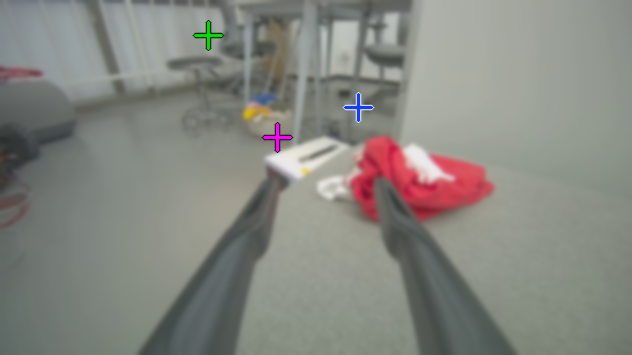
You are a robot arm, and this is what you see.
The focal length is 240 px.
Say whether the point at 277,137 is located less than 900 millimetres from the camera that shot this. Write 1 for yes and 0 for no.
0
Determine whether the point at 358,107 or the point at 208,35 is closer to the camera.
The point at 358,107.
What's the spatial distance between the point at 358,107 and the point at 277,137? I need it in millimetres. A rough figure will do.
Approximately 948 millimetres.
